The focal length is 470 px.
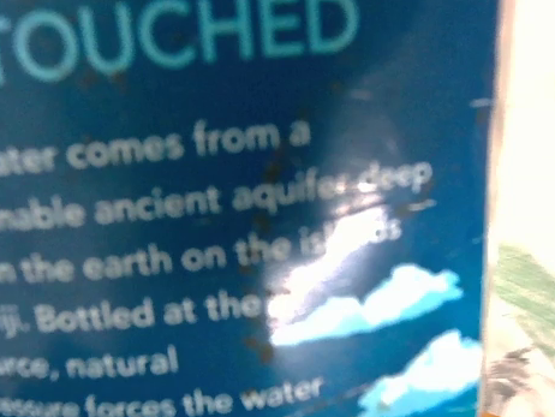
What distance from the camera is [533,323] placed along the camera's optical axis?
0.163 m

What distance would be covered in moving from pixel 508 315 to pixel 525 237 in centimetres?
2.7

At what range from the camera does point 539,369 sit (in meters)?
0.165

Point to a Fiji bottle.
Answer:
(210, 246)

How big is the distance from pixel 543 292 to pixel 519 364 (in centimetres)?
2.6

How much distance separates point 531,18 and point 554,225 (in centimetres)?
6.5

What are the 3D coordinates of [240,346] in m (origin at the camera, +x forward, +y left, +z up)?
(0.041, 0.003, -0.012)

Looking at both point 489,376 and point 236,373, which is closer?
point 236,373

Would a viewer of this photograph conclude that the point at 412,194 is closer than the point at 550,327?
Yes

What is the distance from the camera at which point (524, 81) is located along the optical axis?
0.153 m

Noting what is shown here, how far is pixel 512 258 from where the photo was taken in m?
0.159

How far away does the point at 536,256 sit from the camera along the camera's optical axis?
0.525ft

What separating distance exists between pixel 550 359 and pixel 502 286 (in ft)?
0.106

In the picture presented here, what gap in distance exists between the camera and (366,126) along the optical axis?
0.041 metres

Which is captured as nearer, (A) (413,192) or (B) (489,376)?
(A) (413,192)

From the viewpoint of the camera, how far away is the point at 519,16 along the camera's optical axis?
0.151m

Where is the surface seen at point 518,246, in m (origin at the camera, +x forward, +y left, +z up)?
(0.159, -0.078, -0.013)

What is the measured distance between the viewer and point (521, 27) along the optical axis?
0.151 meters
